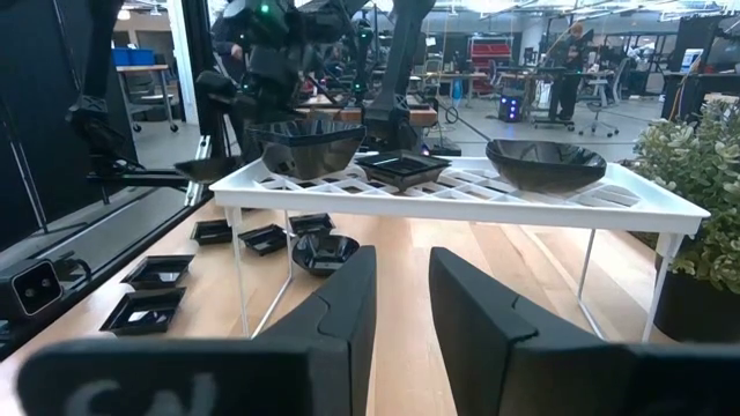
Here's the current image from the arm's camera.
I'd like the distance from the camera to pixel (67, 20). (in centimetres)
220.9
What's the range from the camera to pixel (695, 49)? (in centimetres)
322.1
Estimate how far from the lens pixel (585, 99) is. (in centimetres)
392.8
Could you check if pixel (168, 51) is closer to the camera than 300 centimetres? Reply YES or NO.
NO
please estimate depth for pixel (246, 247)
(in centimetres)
51.7
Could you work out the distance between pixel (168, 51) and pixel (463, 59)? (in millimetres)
2961
